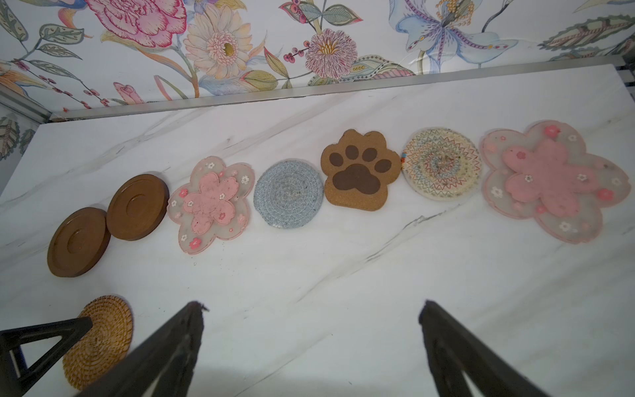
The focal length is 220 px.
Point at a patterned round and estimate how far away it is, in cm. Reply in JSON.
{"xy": [442, 163], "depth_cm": 31.1}
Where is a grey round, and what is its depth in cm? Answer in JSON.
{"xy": [288, 194], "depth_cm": 33.8}
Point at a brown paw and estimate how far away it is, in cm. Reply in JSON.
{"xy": [359, 169], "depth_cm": 33.0}
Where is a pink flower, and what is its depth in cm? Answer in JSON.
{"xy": [211, 202], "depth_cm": 36.1}
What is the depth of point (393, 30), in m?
0.353
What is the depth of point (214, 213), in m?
0.353
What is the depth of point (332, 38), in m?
0.366
